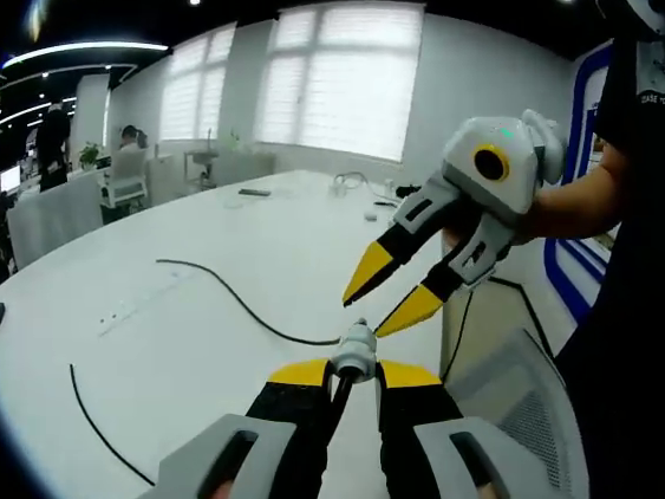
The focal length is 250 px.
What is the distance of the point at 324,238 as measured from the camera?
0.836 m

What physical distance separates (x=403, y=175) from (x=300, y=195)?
1.293 meters

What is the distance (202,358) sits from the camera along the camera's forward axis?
34.3cm

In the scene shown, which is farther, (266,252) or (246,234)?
(246,234)

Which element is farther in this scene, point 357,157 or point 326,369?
point 357,157

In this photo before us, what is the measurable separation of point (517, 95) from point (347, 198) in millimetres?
1857

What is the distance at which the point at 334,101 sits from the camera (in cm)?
229.2

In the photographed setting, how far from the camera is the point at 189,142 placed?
329.6 centimetres

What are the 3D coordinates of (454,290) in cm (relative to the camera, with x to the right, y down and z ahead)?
(8.3, 2.8, 15.5)

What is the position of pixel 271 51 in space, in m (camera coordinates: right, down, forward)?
(-0.820, -2.434, 2.314)

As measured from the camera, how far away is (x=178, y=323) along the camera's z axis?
400mm

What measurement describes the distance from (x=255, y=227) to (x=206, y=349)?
556 millimetres

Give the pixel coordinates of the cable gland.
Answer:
(356, 347)

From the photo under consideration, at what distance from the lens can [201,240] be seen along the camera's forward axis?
71.2 cm

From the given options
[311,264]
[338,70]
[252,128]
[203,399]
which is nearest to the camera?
[203,399]

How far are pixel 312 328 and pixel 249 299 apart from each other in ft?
0.499

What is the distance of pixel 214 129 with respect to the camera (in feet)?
9.956

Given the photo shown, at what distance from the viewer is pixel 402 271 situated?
690 mm
